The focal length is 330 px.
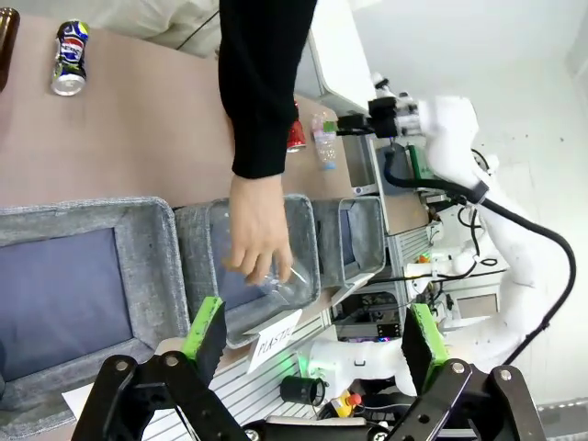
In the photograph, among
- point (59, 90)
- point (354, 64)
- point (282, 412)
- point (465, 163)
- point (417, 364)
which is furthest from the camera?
point (354, 64)

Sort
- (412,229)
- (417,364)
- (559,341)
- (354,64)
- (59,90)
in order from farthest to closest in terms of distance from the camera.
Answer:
(559,341)
(412,229)
(354,64)
(59,90)
(417,364)

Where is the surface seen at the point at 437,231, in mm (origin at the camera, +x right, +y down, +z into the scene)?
(1197, 56, 2605)

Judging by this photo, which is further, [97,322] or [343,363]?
[343,363]

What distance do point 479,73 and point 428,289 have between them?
2099 millimetres

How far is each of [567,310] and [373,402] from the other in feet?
7.026

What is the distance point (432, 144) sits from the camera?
0.646 m

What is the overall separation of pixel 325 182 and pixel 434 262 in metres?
1.447

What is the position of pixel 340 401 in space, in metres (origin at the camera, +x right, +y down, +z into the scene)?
(0.153, 0.580, 0.990)

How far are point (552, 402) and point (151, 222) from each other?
4.152 m

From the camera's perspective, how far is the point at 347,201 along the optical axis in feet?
3.102

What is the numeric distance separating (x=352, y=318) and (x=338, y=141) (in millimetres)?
1552

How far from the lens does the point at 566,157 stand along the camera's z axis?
227.2cm

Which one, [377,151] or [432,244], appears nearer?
[377,151]

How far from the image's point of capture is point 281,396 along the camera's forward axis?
86.1 cm

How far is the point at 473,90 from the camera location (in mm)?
2674

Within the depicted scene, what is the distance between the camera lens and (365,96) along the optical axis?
1.403 meters

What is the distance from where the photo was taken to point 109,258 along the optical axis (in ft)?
1.354

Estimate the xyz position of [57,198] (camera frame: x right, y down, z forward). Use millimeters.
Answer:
(-313, -35, 363)

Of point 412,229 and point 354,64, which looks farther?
point 412,229

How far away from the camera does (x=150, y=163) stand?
0.496 metres

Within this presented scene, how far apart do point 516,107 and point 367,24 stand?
158.6 cm

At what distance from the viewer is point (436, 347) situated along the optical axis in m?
0.104
